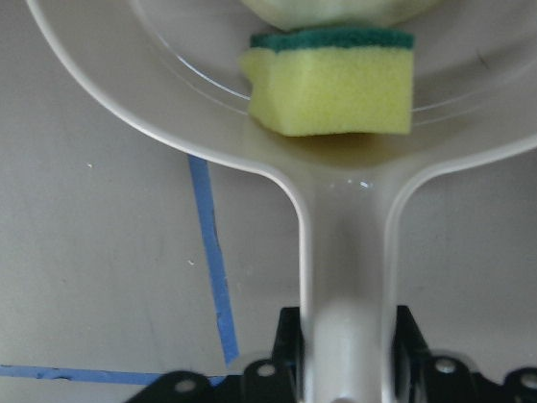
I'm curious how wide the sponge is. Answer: 36 mm
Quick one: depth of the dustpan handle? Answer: 151 mm
